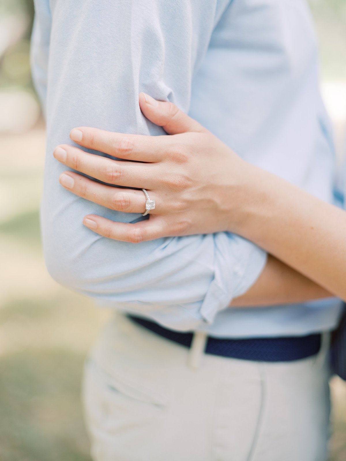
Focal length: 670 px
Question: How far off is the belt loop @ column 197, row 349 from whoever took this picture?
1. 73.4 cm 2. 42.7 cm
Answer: 1. 73.4 cm

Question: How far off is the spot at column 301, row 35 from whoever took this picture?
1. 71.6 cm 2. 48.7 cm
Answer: 1. 71.6 cm

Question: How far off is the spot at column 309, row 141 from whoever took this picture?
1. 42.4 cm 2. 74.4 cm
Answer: 2. 74.4 cm

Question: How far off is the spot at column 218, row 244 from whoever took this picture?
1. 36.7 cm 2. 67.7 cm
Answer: 2. 67.7 cm

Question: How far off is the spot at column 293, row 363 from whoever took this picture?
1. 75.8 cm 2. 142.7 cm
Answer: 1. 75.8 cm

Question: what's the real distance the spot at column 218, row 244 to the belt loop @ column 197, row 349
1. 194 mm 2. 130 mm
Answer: 2. 130 mm

